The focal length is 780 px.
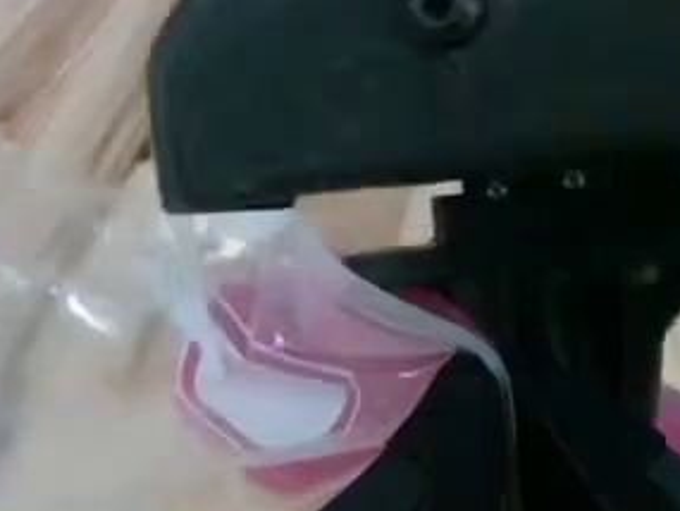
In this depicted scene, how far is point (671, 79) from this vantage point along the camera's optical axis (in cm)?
5.8

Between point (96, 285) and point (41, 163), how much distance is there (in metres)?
0.05

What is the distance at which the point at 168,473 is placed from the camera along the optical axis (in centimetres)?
23.7

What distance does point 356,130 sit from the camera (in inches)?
2.60

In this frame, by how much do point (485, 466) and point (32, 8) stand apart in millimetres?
286

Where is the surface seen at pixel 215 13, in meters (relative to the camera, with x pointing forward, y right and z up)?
(0.068, -0.011, 0.021)

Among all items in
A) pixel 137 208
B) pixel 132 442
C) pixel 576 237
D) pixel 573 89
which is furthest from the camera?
pixel 137 208

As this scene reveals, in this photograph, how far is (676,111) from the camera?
5.9cm

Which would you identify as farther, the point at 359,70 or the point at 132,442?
the point at 132,442

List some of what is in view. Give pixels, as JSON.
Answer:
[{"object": "clear wrapper", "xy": [280, 337]}]

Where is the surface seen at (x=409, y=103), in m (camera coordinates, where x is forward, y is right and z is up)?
(0.064, 0.006, 0.013)

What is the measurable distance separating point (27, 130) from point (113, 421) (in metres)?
0.11

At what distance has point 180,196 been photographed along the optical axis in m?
0.07

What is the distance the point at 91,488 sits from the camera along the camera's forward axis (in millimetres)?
232

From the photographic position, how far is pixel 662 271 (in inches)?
4.35

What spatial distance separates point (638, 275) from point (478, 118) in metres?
0.06

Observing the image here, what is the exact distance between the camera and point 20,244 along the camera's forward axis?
0.848 feet

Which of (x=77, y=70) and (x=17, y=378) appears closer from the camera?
(x=17, y=378)
